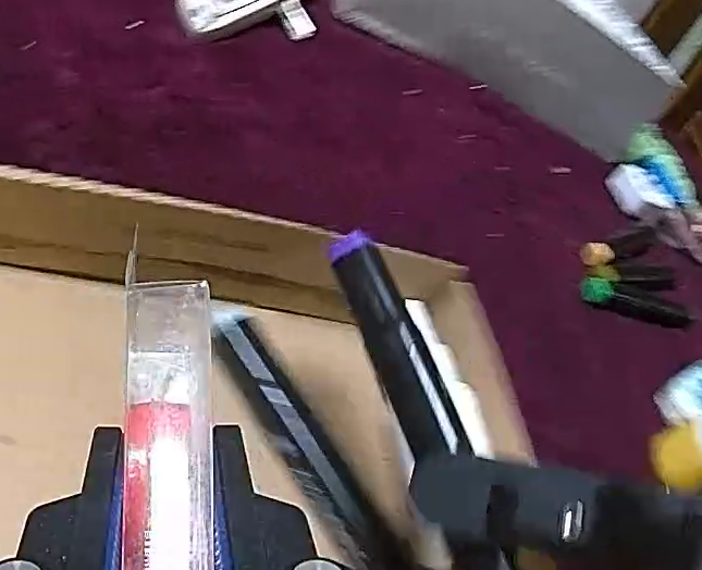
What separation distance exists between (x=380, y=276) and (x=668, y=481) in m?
0.251

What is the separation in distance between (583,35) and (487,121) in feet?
0.340

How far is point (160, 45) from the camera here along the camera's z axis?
0.974ft

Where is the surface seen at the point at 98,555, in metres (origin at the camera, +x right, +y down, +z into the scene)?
(-0.032, 0.037, 0.081)

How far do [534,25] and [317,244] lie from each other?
320mm

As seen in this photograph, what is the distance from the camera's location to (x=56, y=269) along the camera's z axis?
185mm

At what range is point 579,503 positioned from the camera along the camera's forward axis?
0.473ft

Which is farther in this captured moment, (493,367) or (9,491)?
(493,367)

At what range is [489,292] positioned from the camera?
1.055 feet

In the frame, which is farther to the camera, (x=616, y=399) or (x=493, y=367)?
(x=616, y=399)

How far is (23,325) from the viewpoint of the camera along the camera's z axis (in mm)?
171

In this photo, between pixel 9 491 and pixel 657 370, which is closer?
pixel 9 491

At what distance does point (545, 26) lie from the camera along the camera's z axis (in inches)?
17.33

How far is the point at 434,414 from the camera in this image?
0.542 feet

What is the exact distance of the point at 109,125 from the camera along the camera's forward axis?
0.245 m

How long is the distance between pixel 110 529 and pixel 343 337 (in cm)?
15.6

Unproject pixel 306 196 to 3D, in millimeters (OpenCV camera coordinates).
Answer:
(-19, -38, 286)
